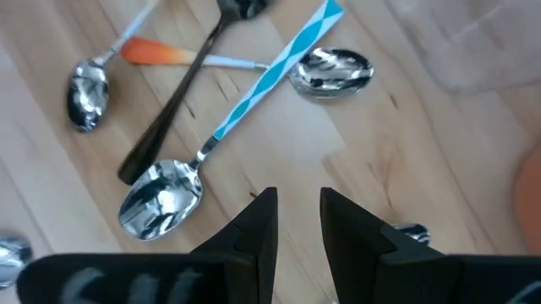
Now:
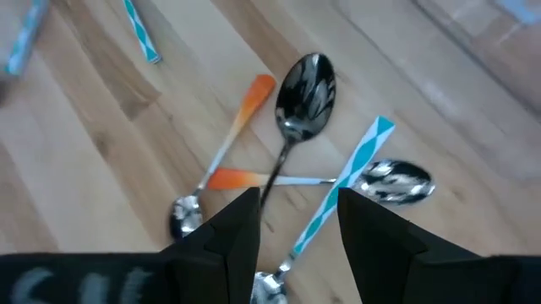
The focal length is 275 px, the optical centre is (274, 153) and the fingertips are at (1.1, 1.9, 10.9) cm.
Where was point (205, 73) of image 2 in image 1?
out of view
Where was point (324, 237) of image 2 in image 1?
[249, 123]
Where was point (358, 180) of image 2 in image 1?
[295, 65]
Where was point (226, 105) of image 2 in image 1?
out of view
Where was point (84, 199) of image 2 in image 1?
out of view
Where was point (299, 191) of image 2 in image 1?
[230, 76]
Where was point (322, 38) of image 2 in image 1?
out of view
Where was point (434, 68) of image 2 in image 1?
out of view
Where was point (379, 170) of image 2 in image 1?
[319, 56]
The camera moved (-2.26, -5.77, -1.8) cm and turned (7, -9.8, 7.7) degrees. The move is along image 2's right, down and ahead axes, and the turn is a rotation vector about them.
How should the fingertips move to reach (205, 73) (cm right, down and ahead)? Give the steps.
In image 1: out of view, so can't triangulate
Depth ≈ 24.4 cm
Right of the camera = (x − centre x) × depth / focal length = (205 − 274) × 24.4 / 275 = -6.1 cm
Down from the camera = (y − centre y) × depth / focal length = (73 − 153) × 24.4 / 275 = -7.1 cm
Offset = (right, down, depth) − fingertips = (-6.1, -7.1, 24.4) − (1.1, 1.9, 10.9) = (-7.2, -9.0, 13.5) cm
Between the fingers? no
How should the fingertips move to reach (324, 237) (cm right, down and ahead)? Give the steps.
In image 1: (249, 123)
Lens distortion: small
Without the rotation = (249, 123) rotated by (-7, 9.8, -7.7) degrees = (295, 157)
Disparity in y = 157 − 237 = -80 px
Pixels from centre = 157 − 153 = 4 px
Depth = (focal length × move down − pixels from centre × move ahead) / disparity = (275 × (-5.77) − 4 × (-1.8)) / (-80) = (-1586.75 − (-7.2)) / (-80) = -1579.55 / (-80) = 19.7 cm
Right of the camera = (x − centre x) × depth / focal length = (324 − 274) × 19.7 / 275 = 3.6 cm
Down from the camera = (y − centre y) × depth / focal length = (237 − 153) × 19.7 / 275 = 6.0 cm
Offset = (right, down, depth) − fingertips = (3.6, 6.0, 19.7) − (1.1, 1.9, 10.9) = (2.5, 4.1, 8.8) cm
Between the fingers? no
